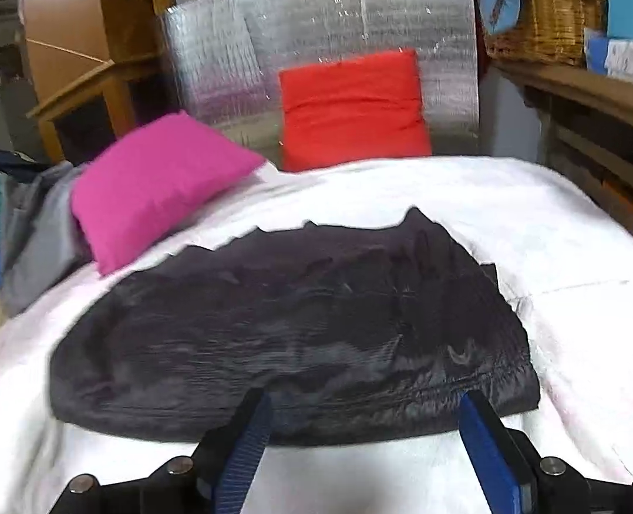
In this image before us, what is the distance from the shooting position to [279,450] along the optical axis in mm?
261

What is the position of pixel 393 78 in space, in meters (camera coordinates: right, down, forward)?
(0.201, -0.510, 0.915)

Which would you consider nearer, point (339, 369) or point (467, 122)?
point (339, 369)

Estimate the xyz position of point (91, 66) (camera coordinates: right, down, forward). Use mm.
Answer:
(-723, -616, 858)

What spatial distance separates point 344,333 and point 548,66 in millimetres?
720

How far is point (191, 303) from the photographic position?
0.378 meters

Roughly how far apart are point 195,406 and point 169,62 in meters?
1.173

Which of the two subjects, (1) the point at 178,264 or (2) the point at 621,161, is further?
(2) the point at 621,161

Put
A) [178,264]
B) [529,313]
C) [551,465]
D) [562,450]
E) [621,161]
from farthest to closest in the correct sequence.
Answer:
[621,161] → [178,264] → [529,313] → [562,450] → [551,465]

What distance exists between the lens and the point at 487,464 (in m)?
0.075

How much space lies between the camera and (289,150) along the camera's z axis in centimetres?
94.9

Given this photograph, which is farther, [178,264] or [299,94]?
[299,94]

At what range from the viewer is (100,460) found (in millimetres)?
284

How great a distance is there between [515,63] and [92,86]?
3.967 feet

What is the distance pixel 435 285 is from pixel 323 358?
12.7 cm

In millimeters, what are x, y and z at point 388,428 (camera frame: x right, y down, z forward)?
(53, 129, 248)

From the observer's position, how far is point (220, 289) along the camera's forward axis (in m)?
0.393

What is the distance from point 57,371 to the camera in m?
0.326

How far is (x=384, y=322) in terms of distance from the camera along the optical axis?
29.9 cm

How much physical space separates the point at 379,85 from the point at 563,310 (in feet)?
2.642

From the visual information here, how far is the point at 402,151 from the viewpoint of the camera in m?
0.877

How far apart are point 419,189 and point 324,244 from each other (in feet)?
0.927

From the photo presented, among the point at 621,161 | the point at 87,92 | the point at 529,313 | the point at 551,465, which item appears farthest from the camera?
the point at 87,92
